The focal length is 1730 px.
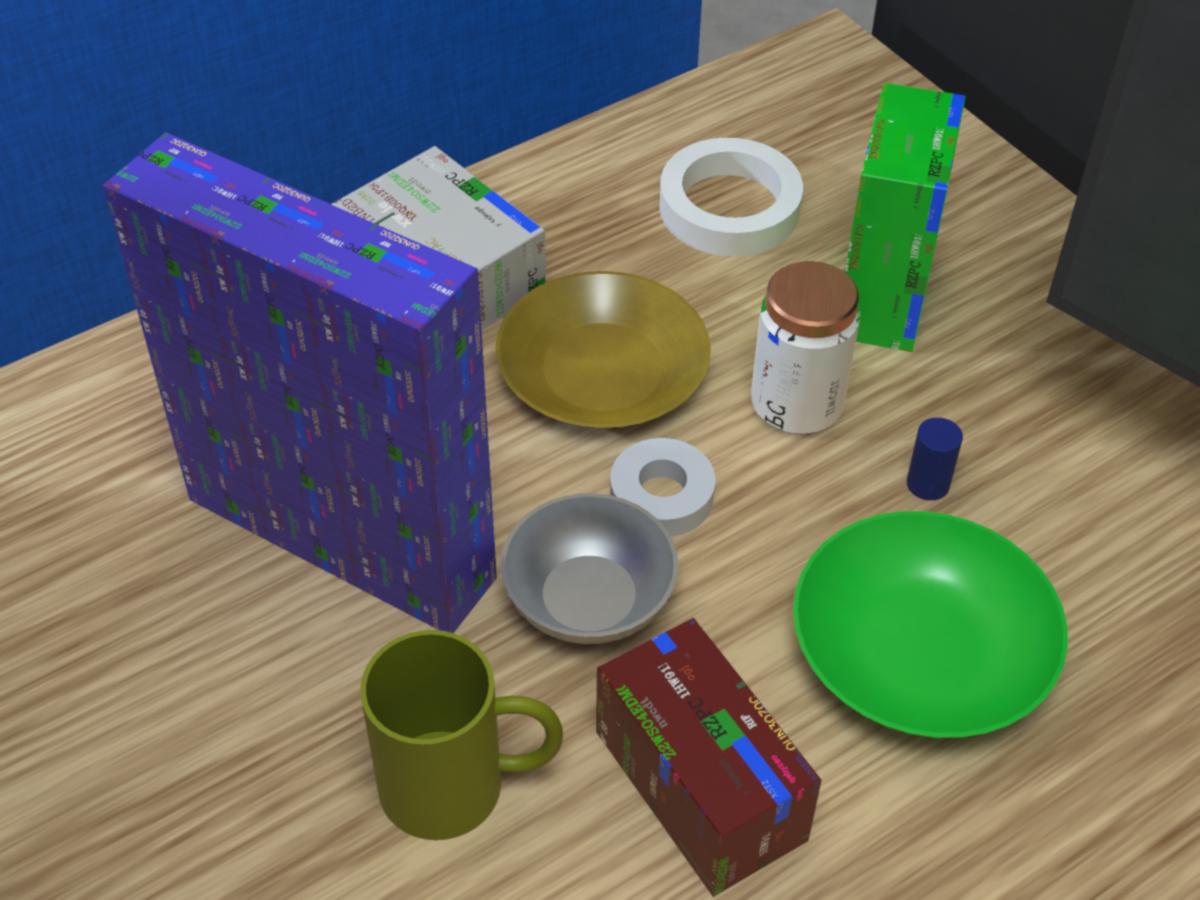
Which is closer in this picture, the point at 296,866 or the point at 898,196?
the point at 296,866

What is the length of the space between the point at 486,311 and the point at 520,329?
31 mm

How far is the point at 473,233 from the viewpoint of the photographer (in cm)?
123.1

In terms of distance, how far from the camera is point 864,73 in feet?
4.756

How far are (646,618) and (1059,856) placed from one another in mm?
275

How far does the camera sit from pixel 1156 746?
1.037m

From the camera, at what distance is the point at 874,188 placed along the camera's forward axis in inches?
44.85

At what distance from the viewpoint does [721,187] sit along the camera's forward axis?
1.356 m

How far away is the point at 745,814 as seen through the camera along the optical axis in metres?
0.925

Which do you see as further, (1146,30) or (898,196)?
(898,196)

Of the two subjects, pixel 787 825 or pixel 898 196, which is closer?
pixel 787 825

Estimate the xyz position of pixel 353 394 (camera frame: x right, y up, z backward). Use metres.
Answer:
(-0.135, 0.030, -0.948)

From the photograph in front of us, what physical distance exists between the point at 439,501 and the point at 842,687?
0.885ft

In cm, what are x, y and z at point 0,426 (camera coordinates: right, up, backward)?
(-41.2, 1.6, -119.1)

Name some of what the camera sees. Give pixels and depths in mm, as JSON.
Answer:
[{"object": "bowl", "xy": [930, 624], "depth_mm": 1088}, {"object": "cylinder", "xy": [934, 458], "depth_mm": 1123}]

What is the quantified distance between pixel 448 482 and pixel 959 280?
49.3 cm

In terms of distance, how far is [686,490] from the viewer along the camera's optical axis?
113.6cm

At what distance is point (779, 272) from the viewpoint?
1.137 meters
